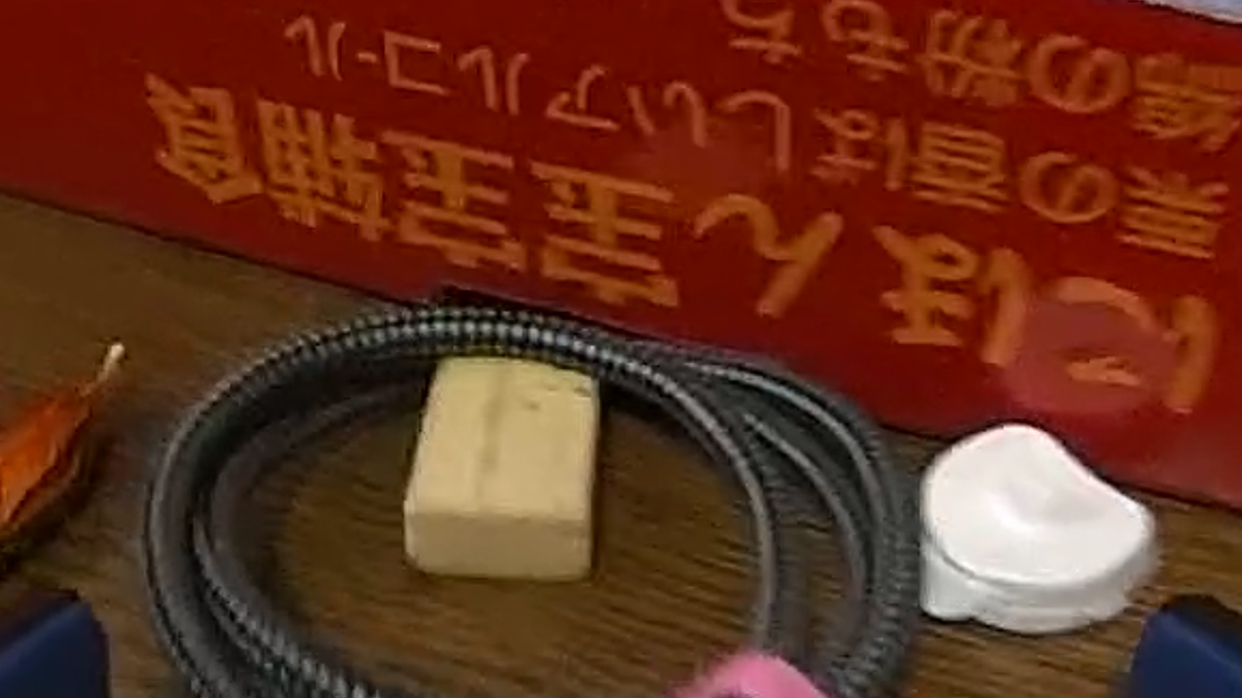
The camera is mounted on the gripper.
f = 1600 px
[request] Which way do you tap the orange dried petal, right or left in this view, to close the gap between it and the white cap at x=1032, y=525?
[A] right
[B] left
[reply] A
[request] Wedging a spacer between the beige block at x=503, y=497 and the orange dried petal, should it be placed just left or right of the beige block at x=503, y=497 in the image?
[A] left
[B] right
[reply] A
